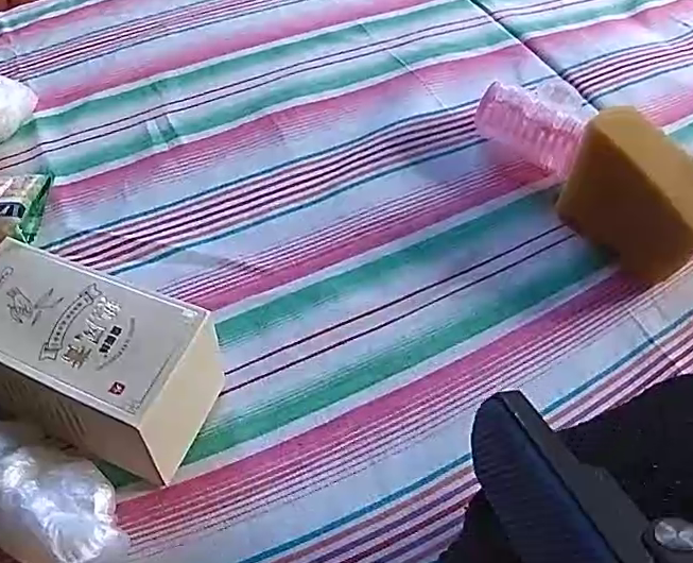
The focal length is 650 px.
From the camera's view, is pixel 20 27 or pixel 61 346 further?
pixel 20 27

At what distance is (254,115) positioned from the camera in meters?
0.362

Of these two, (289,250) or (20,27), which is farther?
(20,27)

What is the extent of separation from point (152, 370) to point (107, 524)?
0.173 ft

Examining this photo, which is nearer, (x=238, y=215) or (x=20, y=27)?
(x=238, y=215)

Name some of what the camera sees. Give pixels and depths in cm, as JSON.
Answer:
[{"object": "large cream box", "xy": [80, 356], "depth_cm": 20.6}, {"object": "striped bedsheet", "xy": [382, 56], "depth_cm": 40.4}]

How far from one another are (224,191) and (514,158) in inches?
6.33

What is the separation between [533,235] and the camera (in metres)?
0.319

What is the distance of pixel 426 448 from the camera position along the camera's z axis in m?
0.248

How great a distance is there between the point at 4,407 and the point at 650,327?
288 millimetres

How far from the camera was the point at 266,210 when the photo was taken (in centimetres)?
31.9

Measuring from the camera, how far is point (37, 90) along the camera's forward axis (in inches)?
14.45

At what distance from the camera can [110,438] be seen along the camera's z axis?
0.206 meters

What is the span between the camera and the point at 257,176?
0.333 meters

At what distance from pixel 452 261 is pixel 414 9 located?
9.06 inches

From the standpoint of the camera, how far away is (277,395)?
25.8 centimetres

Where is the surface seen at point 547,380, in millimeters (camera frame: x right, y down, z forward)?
(87, 43, 269)

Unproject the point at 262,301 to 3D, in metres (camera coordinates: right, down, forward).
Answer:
(-0.037, 0.009, 0.286)
